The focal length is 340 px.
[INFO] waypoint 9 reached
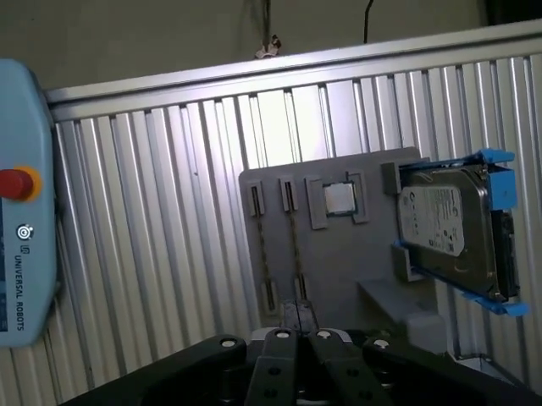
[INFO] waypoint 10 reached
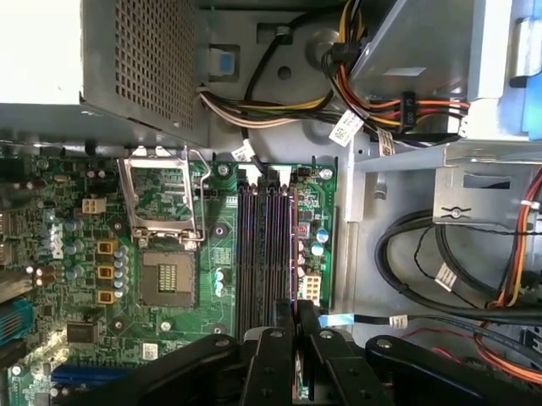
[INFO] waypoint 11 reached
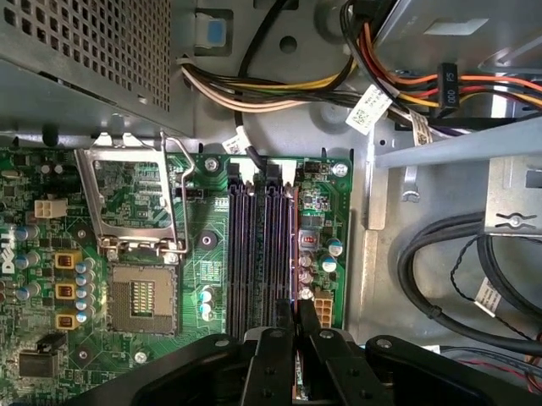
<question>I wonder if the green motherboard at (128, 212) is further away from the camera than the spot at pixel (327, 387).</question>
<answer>Yes.</answer>
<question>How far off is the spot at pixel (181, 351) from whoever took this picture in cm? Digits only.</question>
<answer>9.7</answer>
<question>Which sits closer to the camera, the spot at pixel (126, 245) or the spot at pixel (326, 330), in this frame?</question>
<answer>spot at pixel (326, 330)</answer>
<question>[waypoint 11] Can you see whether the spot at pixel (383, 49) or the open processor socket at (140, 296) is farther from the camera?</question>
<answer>open processor socket at (140, 296)</answer>
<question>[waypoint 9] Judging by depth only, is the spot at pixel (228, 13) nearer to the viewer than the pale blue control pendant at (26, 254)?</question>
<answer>No.</answer>
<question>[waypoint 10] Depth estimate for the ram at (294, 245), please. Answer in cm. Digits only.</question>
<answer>23.0</answer>
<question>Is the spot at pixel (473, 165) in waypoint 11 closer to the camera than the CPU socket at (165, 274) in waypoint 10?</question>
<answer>Yes.</answer>
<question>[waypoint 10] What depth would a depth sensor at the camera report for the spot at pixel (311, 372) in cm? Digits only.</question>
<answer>11.1</answer>
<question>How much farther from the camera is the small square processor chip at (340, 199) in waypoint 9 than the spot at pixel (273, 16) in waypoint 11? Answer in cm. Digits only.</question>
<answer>18.0</answer>
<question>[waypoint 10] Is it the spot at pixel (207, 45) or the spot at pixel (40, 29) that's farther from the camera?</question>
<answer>spot at pixel (207, 45)</answer>
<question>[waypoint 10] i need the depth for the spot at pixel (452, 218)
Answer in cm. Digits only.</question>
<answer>19.0</answer>
